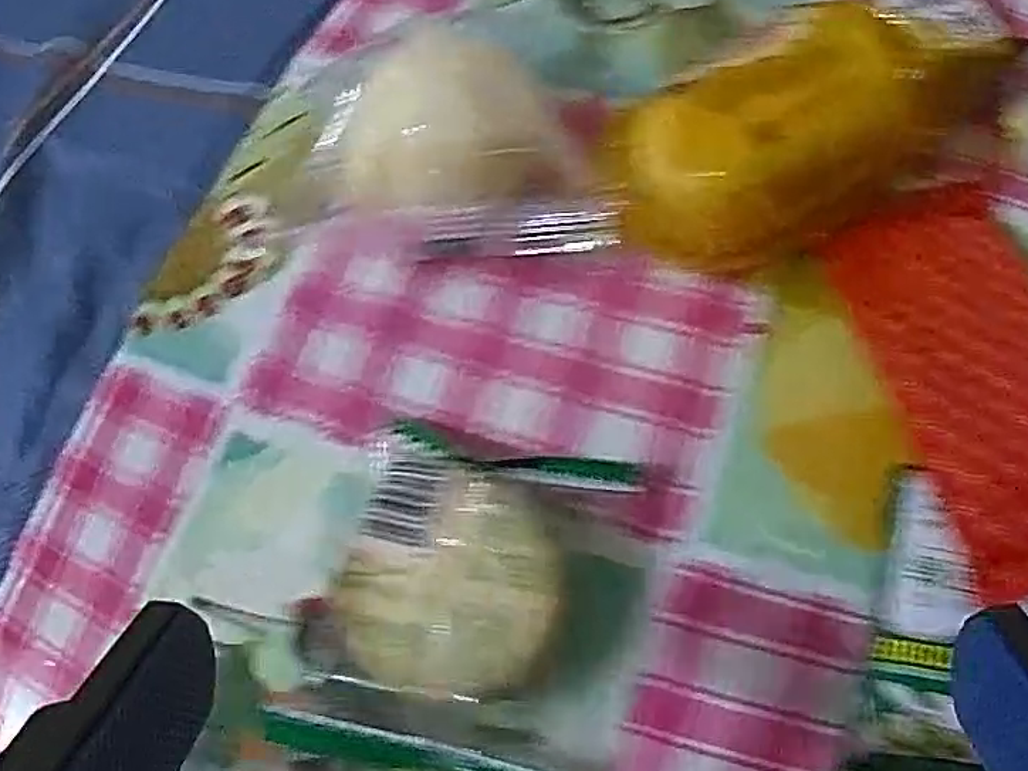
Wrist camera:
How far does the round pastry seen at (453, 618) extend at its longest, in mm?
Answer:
~49 mm.
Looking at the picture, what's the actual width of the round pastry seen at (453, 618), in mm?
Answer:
~35 mm.
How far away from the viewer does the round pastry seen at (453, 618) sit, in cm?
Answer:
~17.0 cm.
